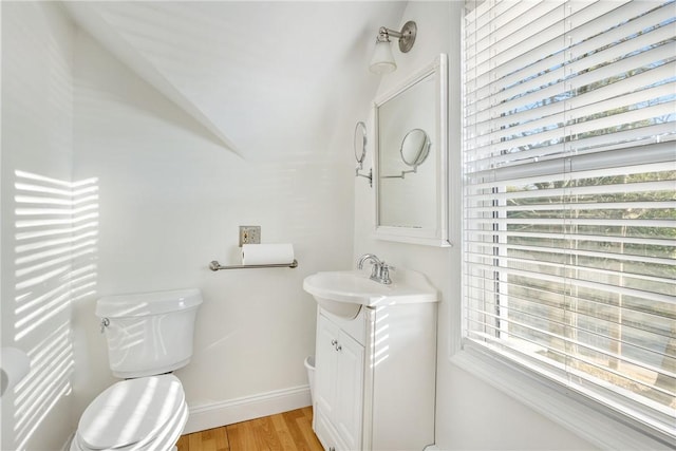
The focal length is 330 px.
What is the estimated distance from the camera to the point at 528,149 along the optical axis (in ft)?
3.59

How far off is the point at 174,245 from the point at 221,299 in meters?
0.40

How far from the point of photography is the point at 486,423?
119 cm

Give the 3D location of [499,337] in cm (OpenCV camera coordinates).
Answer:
(60, 42, 122)

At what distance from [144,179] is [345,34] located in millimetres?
1281

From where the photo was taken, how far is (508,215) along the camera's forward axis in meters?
1.18

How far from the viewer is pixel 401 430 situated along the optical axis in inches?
53.6

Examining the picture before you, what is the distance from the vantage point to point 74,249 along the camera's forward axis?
160 cm

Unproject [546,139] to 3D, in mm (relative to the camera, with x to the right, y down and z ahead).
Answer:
(652, -267, 1020)

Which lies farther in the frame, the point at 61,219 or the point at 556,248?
the point at 61,219

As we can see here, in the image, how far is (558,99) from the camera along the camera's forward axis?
3.24 ft

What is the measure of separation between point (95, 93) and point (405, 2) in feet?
5.35

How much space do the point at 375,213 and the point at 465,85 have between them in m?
0.81

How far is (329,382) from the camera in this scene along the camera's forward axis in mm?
1578

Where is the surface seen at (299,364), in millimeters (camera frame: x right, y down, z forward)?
(-245, 885, 2070)

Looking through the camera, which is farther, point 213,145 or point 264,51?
point 213,145

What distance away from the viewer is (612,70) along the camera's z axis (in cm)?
85

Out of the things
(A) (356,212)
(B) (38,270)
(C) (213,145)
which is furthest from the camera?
(A) (356,212)

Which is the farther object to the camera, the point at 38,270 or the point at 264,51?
the point at 264,51

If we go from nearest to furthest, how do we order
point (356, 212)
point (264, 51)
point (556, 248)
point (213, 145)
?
point (556, 248), point (264, 51), point (213, 145), point (356, 212)

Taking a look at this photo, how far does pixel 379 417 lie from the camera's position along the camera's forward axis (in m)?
1.31

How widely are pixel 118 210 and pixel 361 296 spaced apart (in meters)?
1.33

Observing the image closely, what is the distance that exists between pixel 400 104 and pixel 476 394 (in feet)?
4.45
